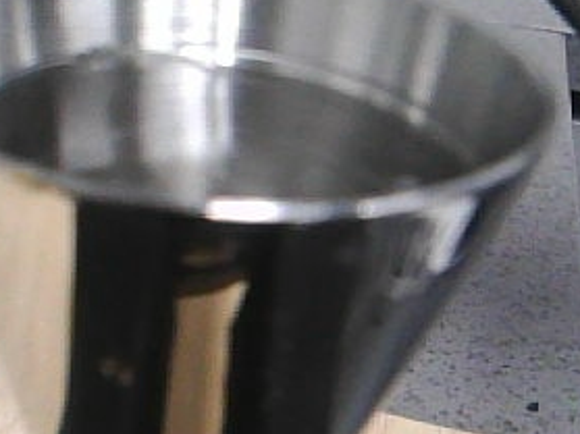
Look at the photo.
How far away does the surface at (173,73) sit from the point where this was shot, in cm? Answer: That's 11.2 cm.
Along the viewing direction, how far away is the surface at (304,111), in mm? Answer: The surface at (304,111) sits about 112 mm away.
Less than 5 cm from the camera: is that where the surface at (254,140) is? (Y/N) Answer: N
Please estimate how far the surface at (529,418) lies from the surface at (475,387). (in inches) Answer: About 0.8 in, straight-line.
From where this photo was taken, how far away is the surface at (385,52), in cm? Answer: It's roughly 11.1 cm from the lens.
